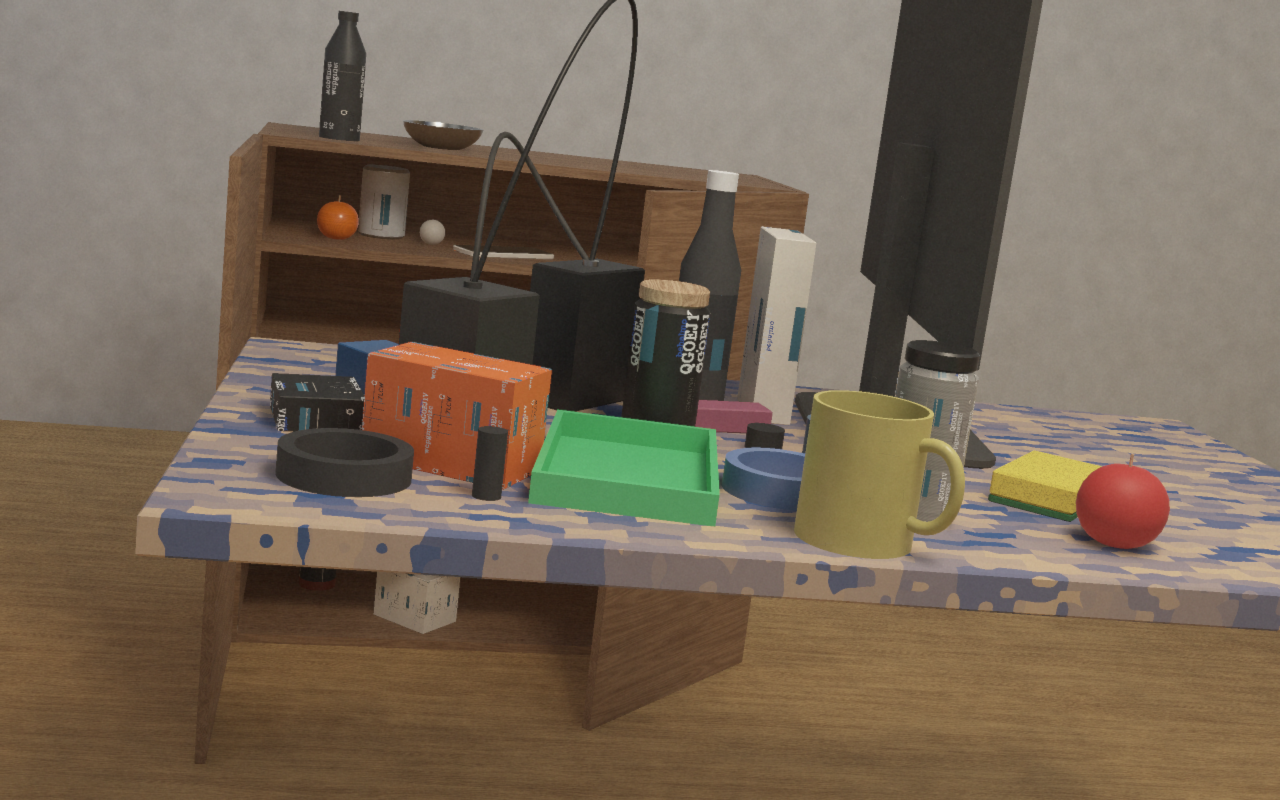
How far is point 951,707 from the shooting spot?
2.385 metres

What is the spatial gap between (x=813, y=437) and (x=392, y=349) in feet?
1.106

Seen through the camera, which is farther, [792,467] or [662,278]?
[662,278]

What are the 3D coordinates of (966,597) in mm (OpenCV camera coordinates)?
(233, 141, 1056)

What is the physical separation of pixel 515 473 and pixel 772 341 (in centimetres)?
38.3

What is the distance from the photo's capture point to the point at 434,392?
1117 mm

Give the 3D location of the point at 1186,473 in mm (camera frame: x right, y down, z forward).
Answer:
(533, 72, 1441)

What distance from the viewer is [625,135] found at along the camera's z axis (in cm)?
345.2

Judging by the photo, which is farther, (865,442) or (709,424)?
(709,424)

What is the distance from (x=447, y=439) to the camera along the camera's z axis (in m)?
1.120

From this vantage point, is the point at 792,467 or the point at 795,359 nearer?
the point at 792,467

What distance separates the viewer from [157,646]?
2.249m

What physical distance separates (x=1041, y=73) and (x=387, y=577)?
2.133 meters

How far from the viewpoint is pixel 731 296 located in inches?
56.89

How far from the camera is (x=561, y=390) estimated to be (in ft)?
4.510

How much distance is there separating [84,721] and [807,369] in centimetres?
211.2

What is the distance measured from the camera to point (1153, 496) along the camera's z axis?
44.36 inches
